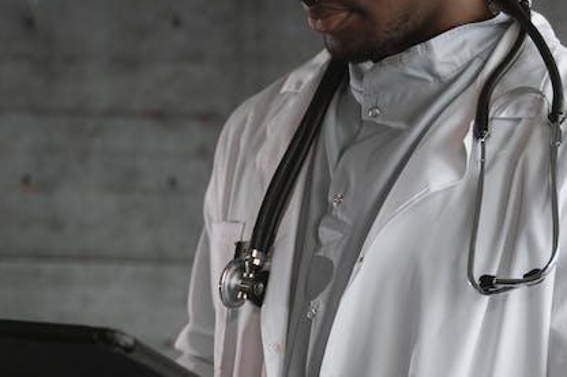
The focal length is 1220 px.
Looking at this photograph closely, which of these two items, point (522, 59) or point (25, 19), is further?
point (25, 19)

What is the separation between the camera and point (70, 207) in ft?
11.1

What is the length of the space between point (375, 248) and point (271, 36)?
2054 millimetres

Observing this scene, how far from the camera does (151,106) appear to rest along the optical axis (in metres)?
3.34

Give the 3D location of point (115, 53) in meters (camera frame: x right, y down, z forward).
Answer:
(-0.46, -0.37, 3.36)

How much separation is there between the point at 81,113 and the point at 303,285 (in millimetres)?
2077

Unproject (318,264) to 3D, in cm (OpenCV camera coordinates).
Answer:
(4, 9, 139)

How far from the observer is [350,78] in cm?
153

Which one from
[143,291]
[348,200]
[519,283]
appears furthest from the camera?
[143,291]

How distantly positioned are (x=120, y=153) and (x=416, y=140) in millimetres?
2029

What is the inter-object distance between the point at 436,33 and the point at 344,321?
1.26 ft

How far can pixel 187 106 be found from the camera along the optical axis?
3.33 m

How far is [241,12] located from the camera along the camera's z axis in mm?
3299

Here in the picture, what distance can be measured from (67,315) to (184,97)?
0.67m

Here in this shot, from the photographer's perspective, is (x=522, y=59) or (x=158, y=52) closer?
(x=522, y=59)

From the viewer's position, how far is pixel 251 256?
55.3 inches

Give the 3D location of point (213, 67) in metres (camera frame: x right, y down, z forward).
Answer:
(-0.19, -0.33, 3.31)

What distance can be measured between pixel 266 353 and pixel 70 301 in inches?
81.9

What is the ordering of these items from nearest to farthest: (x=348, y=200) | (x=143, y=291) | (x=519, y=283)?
(x=519, y=283)
(x=348, y=200)
(x=143, y=291)

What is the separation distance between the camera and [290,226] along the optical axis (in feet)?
4.70

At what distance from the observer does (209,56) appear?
10.9ft

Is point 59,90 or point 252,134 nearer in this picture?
point 252,134

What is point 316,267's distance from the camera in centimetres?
139
